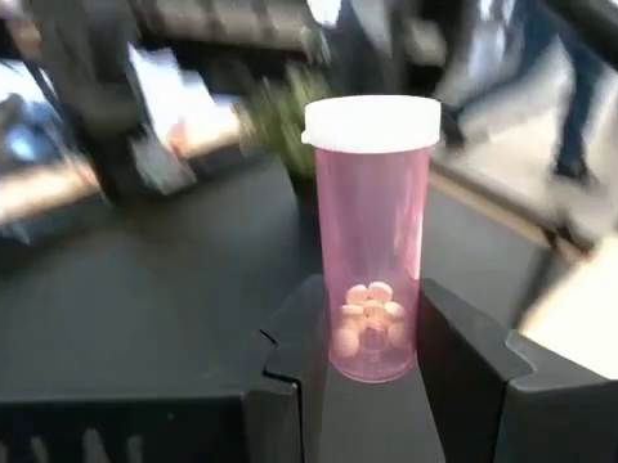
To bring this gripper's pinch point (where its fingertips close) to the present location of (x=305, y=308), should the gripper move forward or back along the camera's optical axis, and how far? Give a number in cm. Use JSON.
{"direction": "back", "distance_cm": 2.1}

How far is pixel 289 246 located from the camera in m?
0.50

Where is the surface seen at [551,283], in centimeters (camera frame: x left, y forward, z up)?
(-26.3, 43.3, -5.7)

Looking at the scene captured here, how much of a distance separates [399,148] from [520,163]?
233.4 cm

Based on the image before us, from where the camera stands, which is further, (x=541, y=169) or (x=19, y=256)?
(x=541, y=169)

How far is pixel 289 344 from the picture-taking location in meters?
0.07

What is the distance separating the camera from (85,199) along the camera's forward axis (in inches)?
22.32

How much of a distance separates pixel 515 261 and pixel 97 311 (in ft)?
1.49

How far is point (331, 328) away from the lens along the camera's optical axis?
9.8cm

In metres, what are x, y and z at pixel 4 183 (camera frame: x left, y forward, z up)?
(0.416, 0.604, 0.066)

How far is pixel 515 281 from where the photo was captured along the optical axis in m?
0.44

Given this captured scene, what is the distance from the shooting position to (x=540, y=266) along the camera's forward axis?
45.4cm

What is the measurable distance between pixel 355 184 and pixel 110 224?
1.750 ft

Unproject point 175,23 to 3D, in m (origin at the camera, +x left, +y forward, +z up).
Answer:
(0.050, 0.163, 0.079)

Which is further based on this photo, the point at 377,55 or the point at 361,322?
the point at 377,55

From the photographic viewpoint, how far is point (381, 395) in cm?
35.3

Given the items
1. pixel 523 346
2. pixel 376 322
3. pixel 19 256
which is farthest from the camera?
pixel 19 256

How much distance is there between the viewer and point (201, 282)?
464 mm

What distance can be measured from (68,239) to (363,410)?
1.332ft

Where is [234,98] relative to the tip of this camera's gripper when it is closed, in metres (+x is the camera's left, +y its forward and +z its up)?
(0.052, 0.085, 0.079)

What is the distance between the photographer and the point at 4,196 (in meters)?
0.58

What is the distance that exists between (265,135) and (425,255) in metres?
0.22

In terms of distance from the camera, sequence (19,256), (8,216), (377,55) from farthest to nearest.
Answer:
(8,216) > (19,256) > (377,55)

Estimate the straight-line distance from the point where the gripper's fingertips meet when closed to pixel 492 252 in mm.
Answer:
416

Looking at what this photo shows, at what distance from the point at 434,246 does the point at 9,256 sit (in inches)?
19.20

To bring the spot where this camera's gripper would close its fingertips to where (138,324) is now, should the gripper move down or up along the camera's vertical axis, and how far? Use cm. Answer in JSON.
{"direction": "down", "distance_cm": 7.4}

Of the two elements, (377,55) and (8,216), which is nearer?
(377,55)
